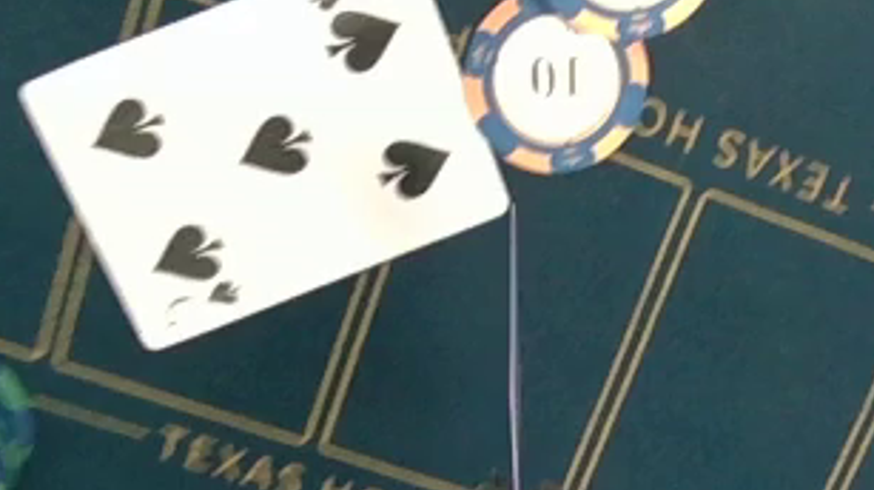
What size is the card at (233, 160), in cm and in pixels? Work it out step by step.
Real size ≈ 8.9 cm
Edges: (81, 221), (457, 72)
Apparent size = √((457 - 81)² + (221 - 72)²) = 404 px
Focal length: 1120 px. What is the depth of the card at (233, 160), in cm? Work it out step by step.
Depth = focal length × real size / apparent size = 1120 × 8.9 / 404 = 24.7 cm
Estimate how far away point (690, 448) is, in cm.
27.5
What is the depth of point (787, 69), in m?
0.249
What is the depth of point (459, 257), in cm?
25.6
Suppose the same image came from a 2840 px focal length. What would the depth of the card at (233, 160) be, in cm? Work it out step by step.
Depth = focal length × real size / apparent size = 2840 × 8.9 / 404 = 62.6 cm
